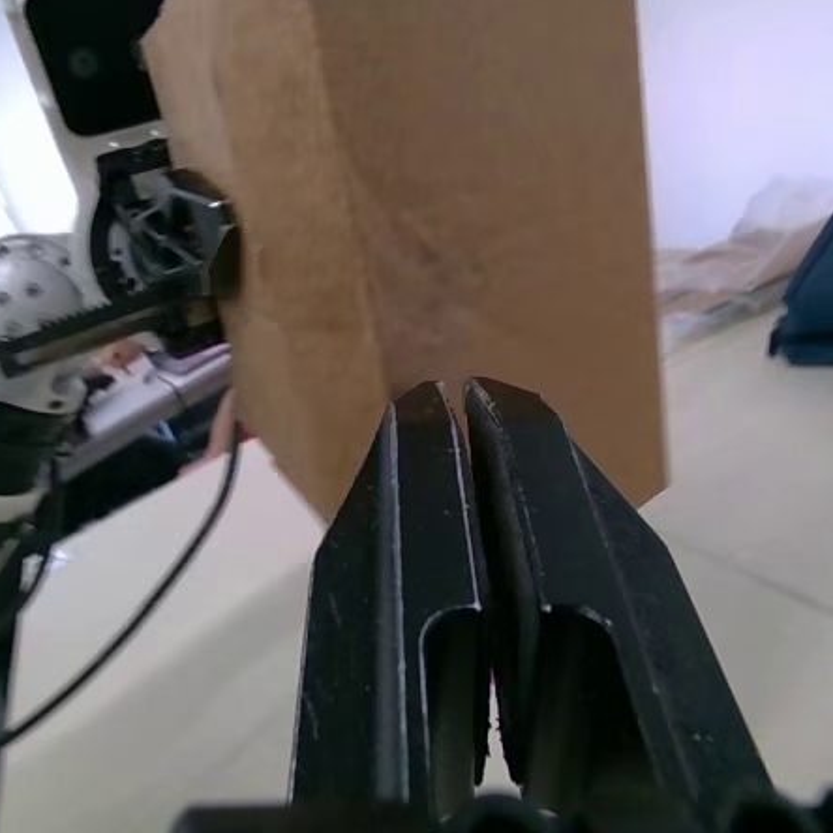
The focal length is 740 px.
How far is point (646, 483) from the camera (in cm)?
14.5
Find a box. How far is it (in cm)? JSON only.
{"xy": [411, 109], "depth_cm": 9.7}
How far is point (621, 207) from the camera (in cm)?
12.6
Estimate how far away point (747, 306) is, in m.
0.615
